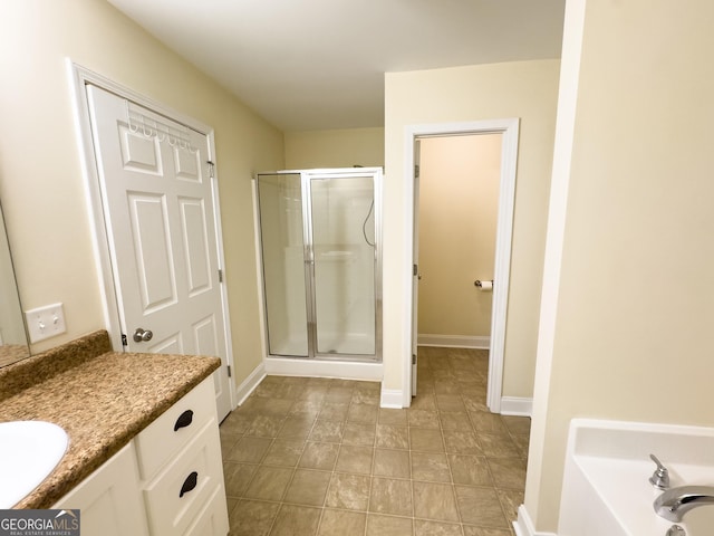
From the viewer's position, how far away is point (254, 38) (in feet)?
4.91

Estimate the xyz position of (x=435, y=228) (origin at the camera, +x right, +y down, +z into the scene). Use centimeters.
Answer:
(86, -43, 315)

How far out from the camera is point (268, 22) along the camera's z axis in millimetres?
1391

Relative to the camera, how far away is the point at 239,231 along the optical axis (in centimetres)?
233

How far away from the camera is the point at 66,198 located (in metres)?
1.11

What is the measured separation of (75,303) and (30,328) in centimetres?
16

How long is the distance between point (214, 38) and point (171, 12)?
0.21 m

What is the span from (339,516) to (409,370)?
102 cm

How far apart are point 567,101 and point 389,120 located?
115cm

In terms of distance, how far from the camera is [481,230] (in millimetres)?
3078

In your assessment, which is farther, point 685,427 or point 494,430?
point 494,430

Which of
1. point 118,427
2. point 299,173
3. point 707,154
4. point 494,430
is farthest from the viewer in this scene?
point 299,173

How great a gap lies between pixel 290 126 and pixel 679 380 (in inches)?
126

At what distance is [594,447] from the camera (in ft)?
3.55

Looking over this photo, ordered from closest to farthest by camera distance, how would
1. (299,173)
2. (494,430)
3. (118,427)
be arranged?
1. (118,427)
2. (494,430)
3. (299,173)

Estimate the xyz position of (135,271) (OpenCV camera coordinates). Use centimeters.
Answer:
(-106, 2, 138)

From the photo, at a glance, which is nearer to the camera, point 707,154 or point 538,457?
point 707,154

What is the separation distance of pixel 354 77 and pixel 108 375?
6.87ft

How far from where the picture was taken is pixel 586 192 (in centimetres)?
97

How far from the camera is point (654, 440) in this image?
3.44 ft

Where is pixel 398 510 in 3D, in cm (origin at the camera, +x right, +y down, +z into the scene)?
(20, 119, 141)

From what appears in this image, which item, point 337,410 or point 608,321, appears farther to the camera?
point 337,410

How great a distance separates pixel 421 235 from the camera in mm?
3201
